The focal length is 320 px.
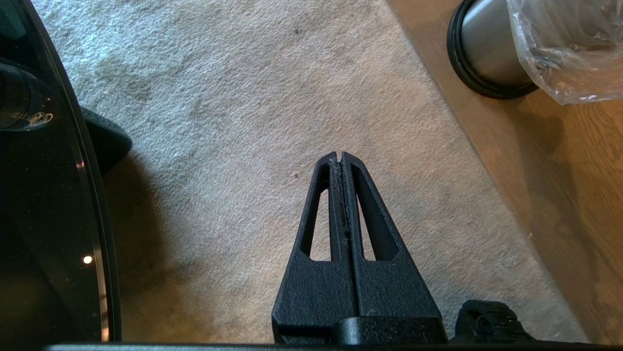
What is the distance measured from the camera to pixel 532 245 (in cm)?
63.4

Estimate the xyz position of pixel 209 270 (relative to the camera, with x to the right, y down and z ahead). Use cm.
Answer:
(-19.7, 17.1, 62.7)

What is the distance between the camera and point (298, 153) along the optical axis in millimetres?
623

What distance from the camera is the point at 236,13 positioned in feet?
2.020

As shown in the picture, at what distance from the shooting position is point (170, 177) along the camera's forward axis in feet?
2.039

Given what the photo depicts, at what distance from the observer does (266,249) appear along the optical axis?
62.7cm

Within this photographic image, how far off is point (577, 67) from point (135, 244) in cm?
75.8

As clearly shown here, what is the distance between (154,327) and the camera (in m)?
0.633

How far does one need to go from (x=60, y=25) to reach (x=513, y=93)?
2.918ft

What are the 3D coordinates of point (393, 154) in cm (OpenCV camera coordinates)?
(16.4, -5.6, 62.6)

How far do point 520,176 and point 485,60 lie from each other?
242 mm

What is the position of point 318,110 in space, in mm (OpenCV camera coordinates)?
(16, -140, 622)

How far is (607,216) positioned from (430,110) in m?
0.417

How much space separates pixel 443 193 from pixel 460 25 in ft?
1.060

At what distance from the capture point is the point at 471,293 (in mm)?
633

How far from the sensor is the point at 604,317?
0.644 metres

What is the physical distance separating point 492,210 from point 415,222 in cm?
15.6

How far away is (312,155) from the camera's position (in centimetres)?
61.4
